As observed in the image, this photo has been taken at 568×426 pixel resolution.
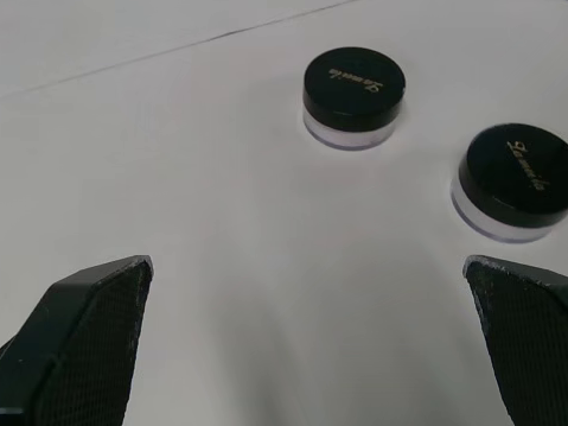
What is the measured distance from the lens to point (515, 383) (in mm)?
82

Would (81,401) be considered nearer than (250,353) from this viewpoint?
Yes

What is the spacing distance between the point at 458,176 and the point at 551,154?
0.135 ft

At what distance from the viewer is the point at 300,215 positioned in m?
0.230

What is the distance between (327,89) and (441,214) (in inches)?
3.30

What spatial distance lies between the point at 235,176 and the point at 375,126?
76 mm

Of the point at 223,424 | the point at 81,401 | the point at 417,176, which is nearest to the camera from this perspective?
the point at 81,401

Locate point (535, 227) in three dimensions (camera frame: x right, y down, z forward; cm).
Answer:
(11.0, 0.6, 20.8)

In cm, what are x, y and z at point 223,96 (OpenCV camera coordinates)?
(-3.6, -6.9, 28.0)

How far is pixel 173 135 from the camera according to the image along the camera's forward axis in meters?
0.264

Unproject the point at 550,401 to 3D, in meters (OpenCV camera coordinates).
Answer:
(0.042, 0.029, 0.073)

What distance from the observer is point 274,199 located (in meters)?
0.236

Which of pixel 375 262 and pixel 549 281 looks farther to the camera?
pixel 375 262

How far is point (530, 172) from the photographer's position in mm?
209

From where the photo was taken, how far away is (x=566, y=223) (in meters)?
0.222

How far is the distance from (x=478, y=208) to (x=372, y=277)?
56 millimetres

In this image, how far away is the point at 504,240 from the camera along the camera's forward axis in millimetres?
217

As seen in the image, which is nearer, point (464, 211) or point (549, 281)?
point (549, 281)

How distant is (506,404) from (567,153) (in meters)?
0.170

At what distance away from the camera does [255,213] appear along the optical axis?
0.231 m

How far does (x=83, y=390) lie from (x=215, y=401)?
12.4 cm

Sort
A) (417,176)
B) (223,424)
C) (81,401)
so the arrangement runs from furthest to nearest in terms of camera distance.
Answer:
(417,176) → (223,424) → (81,401)

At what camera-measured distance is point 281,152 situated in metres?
0.254
